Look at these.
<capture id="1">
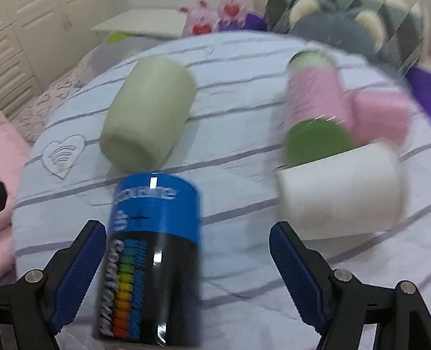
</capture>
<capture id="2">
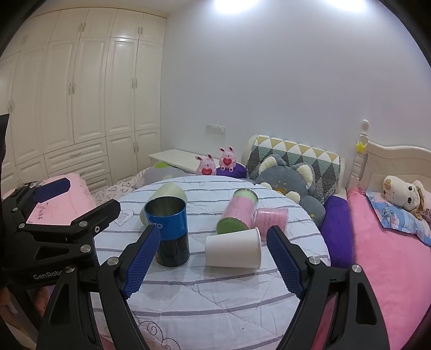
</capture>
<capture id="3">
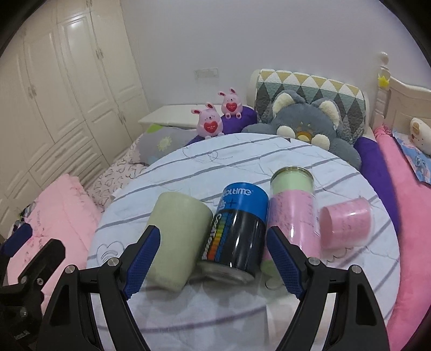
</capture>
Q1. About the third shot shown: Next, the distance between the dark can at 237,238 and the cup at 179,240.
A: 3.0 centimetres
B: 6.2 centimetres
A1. B: 6.2 centimetres

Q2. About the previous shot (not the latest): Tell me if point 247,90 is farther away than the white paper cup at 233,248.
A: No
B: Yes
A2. B: Yes

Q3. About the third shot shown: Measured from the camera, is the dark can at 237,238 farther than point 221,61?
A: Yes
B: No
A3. B: No

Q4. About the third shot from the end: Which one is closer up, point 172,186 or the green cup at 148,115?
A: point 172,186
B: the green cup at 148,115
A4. A: point 172,186

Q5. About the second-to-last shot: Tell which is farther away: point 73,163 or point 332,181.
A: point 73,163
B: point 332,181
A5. A: point 73,163

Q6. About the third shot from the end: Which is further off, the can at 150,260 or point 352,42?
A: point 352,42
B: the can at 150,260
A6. A: point 352,42

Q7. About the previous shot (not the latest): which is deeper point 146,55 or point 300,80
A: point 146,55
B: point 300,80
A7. A: point 146,55

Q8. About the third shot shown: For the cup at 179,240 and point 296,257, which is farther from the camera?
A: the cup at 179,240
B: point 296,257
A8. A: the cup at 179,240

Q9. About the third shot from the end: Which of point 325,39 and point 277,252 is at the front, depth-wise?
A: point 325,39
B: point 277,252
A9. B: point 277,252

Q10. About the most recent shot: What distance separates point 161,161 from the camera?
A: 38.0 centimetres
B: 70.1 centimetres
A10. A: 38.0 centimetres

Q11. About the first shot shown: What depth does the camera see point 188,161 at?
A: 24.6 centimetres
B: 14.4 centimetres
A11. A: 24.6 centimetres

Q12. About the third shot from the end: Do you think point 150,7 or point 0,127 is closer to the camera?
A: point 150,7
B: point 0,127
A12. B: point 0,127

